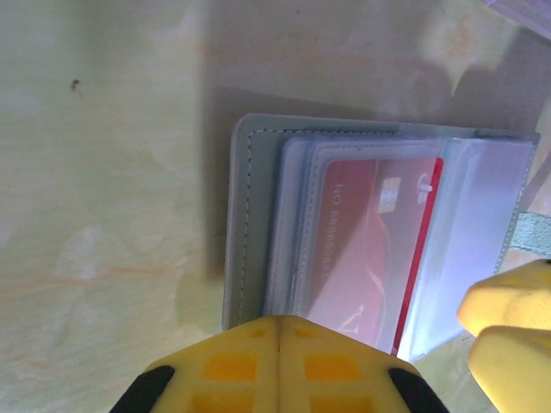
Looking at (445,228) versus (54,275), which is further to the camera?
(445,228)

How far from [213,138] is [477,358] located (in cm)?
9.1

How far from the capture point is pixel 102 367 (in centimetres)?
7.9

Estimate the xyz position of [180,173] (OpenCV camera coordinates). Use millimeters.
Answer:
(-21, -7, 75)

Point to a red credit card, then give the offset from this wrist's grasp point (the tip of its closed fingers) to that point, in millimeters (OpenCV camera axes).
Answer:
(370, 249), offset (28, -16, 10)

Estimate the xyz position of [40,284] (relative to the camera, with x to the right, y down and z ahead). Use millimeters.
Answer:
(-47, 16, 66)

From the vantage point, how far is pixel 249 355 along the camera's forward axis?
0.230 ft

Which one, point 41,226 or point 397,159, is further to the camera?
point 397,159

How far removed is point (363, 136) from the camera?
9.5cm

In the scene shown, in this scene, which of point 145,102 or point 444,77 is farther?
point 444,77

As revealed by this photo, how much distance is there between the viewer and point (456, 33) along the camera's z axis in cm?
11.2

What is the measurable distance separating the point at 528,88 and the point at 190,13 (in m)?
0.154

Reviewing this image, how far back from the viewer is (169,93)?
69 millimetres

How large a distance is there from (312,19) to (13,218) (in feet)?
0.253

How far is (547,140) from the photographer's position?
0.177 meters

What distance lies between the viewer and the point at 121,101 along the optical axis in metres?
0.065

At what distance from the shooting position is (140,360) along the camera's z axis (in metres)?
0.084

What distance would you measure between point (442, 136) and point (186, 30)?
9.2 centimetres
